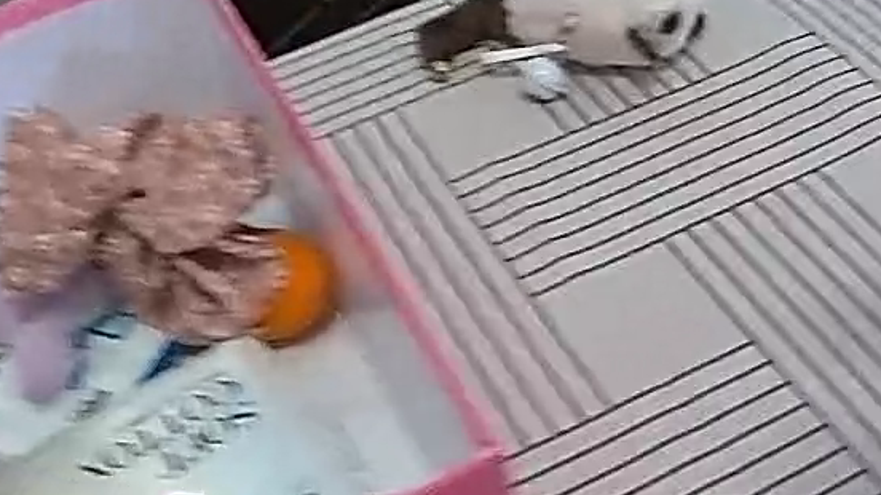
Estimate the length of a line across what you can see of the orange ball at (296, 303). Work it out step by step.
Real span ≈ 3.8 cm
Endpoints: (290, 343), (308, 236)
Span in the image = √((308 - 290)² + (343 - 236)²) = 109 px
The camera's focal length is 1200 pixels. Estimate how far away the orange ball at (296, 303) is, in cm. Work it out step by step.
Distance = focal length · real span / span in the image = 1200 · 3.8 / 109 = 41.8 cm
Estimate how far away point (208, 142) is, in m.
0.387
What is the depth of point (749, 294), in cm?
41.5
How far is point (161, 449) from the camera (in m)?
0.367
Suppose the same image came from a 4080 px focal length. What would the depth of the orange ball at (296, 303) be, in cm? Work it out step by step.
Distance = focal length · real span / span in the image = 4080 · 3.8 / 109 = 142.2 cm
